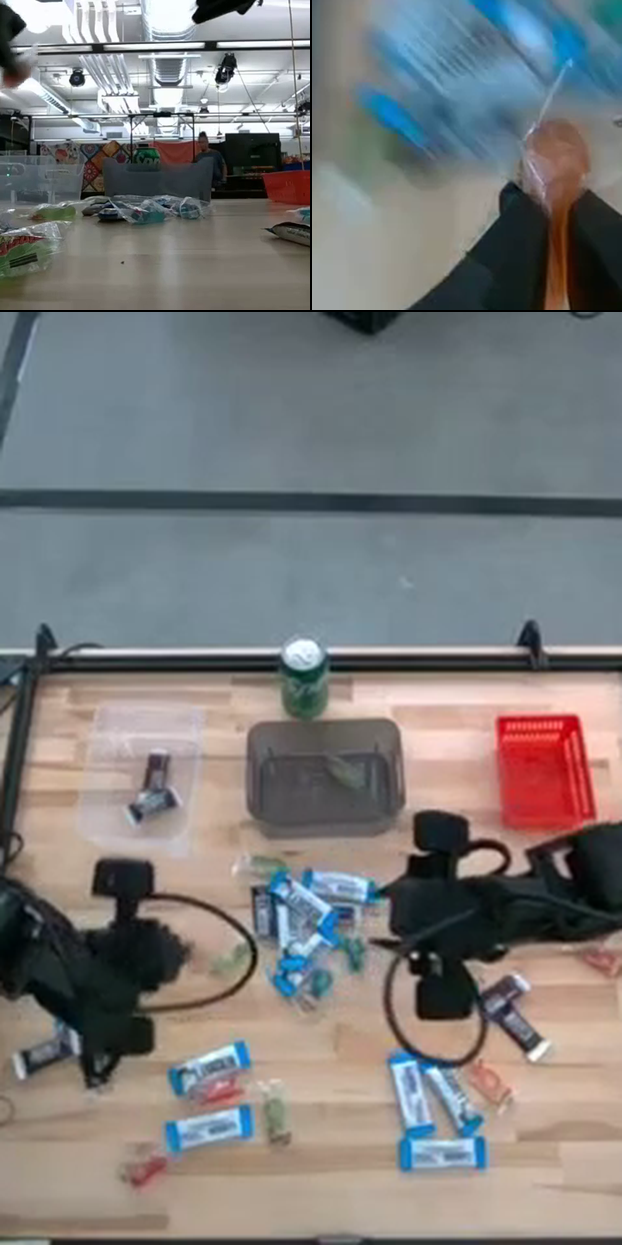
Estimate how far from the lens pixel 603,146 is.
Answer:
26.2 centimeters
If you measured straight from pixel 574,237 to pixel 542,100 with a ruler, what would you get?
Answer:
18.9 centimeters
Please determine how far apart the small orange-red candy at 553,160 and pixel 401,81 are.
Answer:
21.0 centimeters
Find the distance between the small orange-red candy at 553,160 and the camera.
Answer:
10.1 centimeters
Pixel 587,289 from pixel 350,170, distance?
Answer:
24.8 centimeters
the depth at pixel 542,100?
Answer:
26.9 centimeters
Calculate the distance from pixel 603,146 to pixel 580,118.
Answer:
1.9 centimeters
